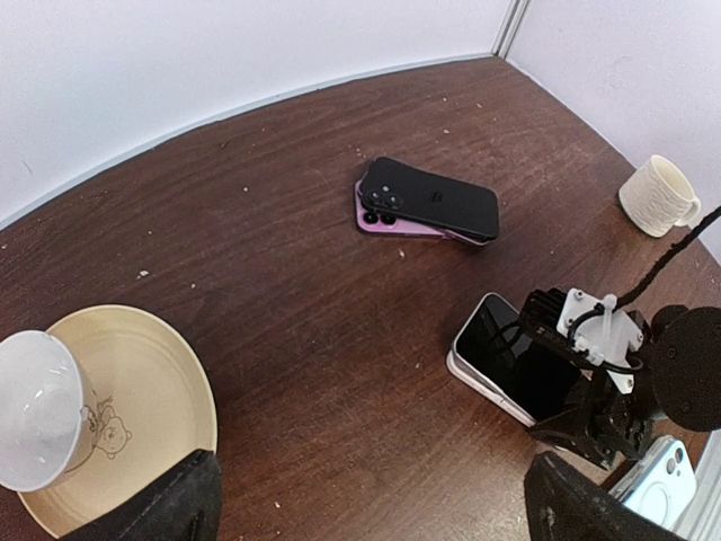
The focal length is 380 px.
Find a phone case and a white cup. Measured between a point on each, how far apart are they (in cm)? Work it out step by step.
Phone case: at (399, 191), depth ≈ 38.1 cm
White cup: at (659, 200), depth ≈ 41.6 cm
Offset across the image ≈ 37.5 cm
Depth offset = 41.6 - 38.1 = 3.5 cm
Distance = √(offset across the image² + depth offset²) = √(37.5² + 3.5²) = 37.7 cm
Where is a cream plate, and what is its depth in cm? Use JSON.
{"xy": [156, 406], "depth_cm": 25.6}
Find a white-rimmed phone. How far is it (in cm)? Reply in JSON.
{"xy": [526, 380], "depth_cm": 30.2}
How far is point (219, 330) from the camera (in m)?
0.302
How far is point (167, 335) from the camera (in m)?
0.267
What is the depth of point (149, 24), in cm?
30.0
